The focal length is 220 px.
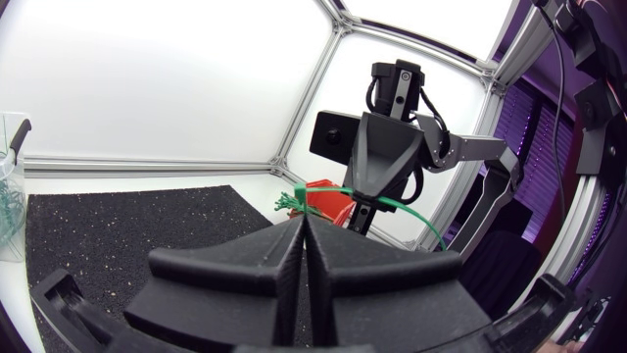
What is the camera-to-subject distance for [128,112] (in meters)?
0.42

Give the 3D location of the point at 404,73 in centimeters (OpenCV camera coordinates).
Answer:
(7.8, -6.8, 15.2)

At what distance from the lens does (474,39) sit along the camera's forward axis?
48.9 cm

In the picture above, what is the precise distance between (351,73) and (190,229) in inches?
32.53

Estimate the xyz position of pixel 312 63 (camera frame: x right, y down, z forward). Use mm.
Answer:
(33, -421, 901)

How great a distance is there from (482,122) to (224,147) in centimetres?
94.2

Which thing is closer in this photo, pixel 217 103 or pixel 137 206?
pixel 137 206

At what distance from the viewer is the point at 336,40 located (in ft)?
2.91

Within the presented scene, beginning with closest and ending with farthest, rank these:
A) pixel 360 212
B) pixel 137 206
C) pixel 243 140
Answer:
1. pixel 360 212
2. pixel 137 206
3. pixel 243 140

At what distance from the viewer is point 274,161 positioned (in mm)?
1009

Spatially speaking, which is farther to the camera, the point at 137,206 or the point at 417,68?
the point at 137,206

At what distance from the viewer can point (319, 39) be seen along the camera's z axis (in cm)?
85.8

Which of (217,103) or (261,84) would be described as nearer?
(217,103)

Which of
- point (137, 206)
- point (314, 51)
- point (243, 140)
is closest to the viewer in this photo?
point (137, 206)

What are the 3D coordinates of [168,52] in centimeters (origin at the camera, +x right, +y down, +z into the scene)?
(-33.8, -26.8, 43.2)

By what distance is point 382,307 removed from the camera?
3.5 centimetres

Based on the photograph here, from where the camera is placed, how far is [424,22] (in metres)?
0.58

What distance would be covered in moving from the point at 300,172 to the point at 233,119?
0.40m

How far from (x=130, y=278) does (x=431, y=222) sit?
861 mm

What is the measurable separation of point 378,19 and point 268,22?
44.4 cm

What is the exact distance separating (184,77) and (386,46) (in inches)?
30.39

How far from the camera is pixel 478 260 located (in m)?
0.70

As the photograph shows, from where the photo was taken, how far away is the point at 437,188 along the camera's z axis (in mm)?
716
